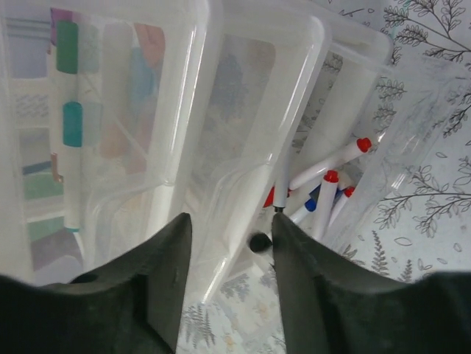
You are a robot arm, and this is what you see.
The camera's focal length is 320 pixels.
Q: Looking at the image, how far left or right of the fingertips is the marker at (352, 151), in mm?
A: Right 78 mm.
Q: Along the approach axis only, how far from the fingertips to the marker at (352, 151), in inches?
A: 2.6 in.
